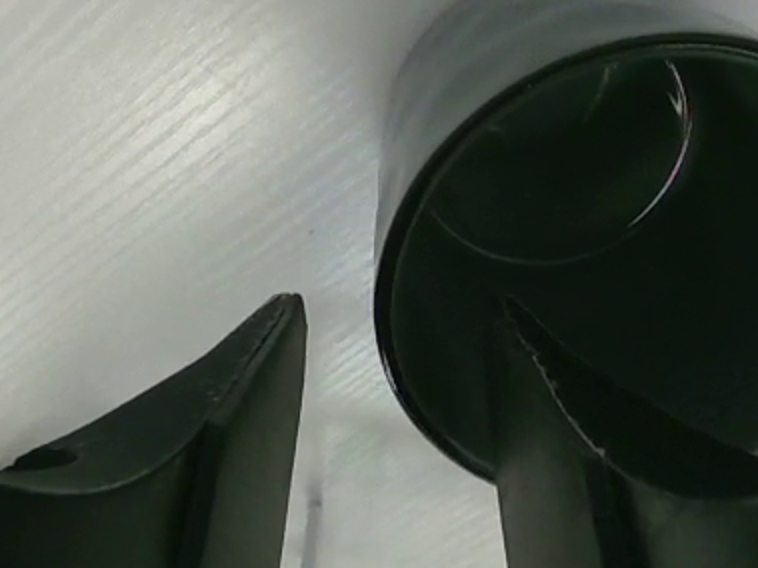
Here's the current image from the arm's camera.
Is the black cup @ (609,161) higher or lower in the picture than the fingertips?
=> In the picture, the black cup @ (609,161) appears higher than the fingertips.
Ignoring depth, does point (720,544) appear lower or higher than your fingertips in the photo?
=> In the photo, point (720,544) appears lower than the fingertips.
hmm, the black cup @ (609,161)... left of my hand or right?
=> The black cup @ (609,161)? right.
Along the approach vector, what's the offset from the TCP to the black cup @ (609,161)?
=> The black cup @ (609,161): 61 millimeters.
